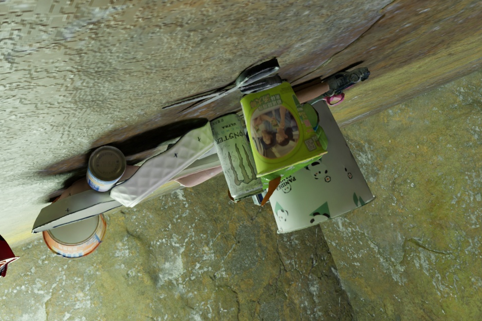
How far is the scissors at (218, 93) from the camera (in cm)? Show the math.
Edges: (165, 108), (276, 58)
Real span parallel to the image plane ~ 15.4 cm
Span in the image = sqrt((276 - 165)**2 + (108 - 58)**2) = 122 px
Focal length ~ 460 px
Depth = focal length * real span / span in the image = 460 * 15.4 / 122 = 58.1 cm
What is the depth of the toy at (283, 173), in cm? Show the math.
Edges: (311, 104), (256, 203)
Real span parallel to the image plane ~ 21.5 cm
Span in the image = sqrt((311 - 256)**2 + (203 - 104)**2) = 113 px
Depth = focal length * real span / span in the image = 460 * 21.5 / 113 = 87.5 cm
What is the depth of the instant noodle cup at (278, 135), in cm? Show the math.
Edges: (266, 89), (292, 166)
Real span parallel to the image plane ~ 12.1 cm
Span in the image = sqrt((292 - 266)**2 + (166 - 89)**2) = 81 px
Depth = focal length * real span / span in the image = 460 * 12.1 / 81 = 68.7 cm
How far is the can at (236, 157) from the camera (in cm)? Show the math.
Edges: (223, 115), (248, 197)
Real span parallel to the image plane ~ 14.9 cm
Span in the image = sqrt((248 - 223)**2 + (197 - 115)**2) = 86 px
Depth = focal length * real span / span in the image = 460 * 14.9 / 86 = 79.7 cm
